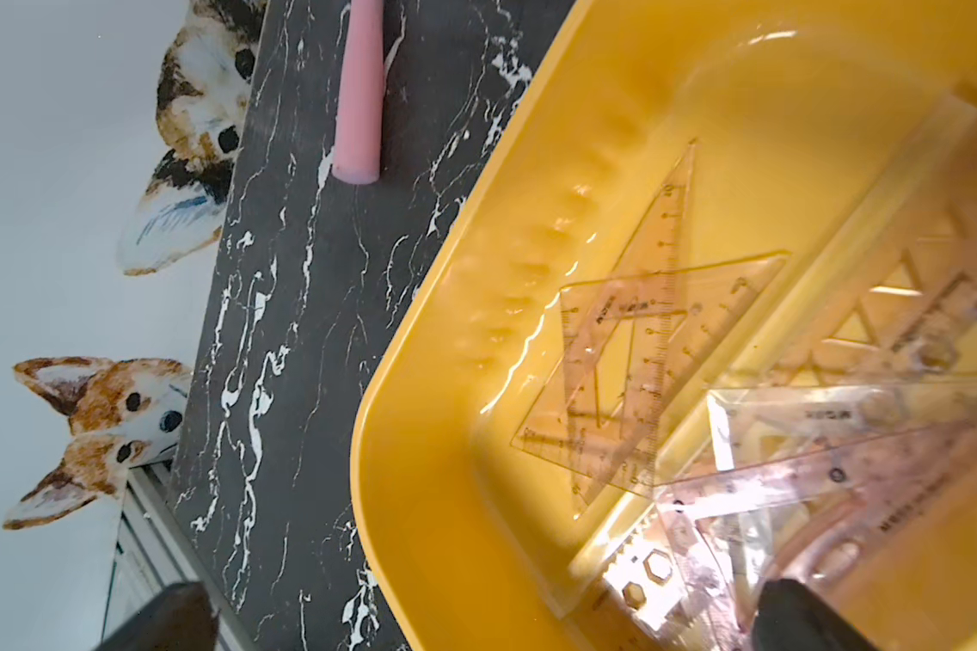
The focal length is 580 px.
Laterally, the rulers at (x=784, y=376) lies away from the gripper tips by 10 cm right.
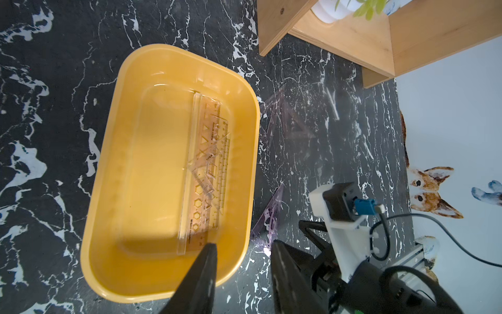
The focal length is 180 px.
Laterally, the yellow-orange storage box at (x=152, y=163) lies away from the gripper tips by 12 cm left.
